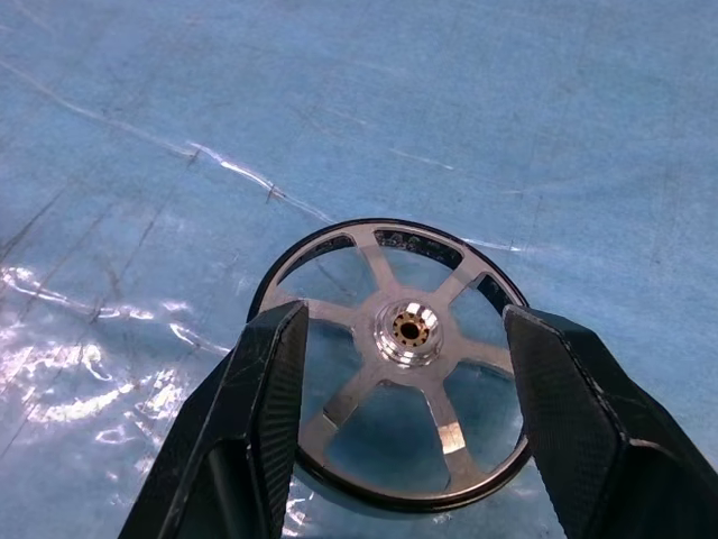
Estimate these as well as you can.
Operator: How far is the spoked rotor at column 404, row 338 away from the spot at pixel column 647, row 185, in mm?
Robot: 114 mm
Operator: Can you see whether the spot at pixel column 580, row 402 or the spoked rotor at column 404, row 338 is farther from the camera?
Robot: The spoked rotor at column 404, row 338
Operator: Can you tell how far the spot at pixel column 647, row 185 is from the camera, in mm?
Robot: 161 mm
